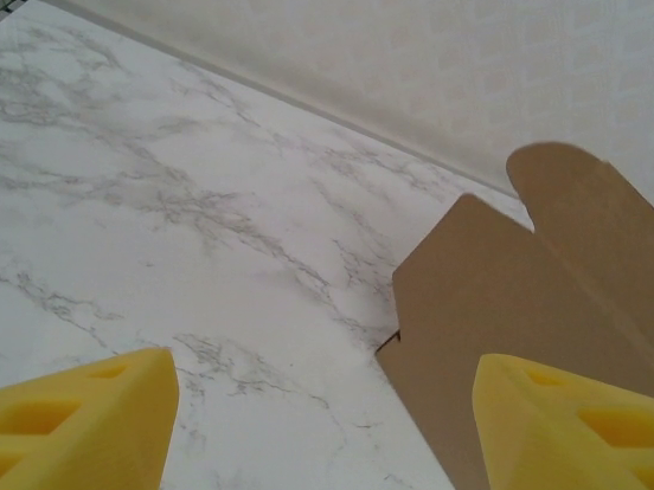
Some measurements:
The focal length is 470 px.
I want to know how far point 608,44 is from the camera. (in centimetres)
Depth: 48.6 cm.

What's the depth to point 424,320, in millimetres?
Somewhere near 344 mm.

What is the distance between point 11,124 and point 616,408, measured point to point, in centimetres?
About 48.7 cm apart.

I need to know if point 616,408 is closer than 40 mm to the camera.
no

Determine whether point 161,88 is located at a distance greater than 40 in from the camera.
no

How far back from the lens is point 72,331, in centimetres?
It's roughly 33.2 cm from the lens.

